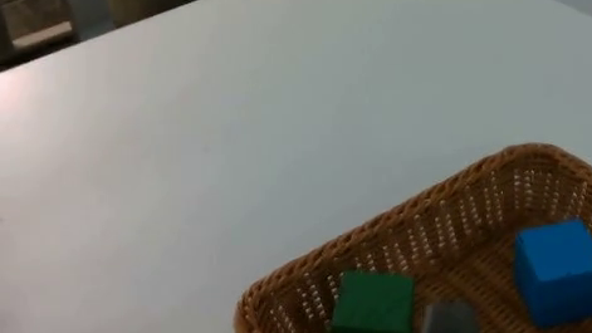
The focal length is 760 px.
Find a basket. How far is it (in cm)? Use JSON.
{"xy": [448, 238], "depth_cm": 59.3}
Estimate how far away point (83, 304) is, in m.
0.585
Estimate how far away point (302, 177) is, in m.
0.693
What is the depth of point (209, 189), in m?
0.684
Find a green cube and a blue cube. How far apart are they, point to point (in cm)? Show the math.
Green cube: at (372, 316), depth ≈ 49.1 cm
Blue cube: at (559, 265), depth ≈ 52.2 cm
Offset across the image ≈ 12.9 cm
Depth offset = 52.2 − 49.1 = 3.1 cm
Total distance = √(offset across the image² + depth offset²) = √(12.9² + 3.1²) = 13.3 cm
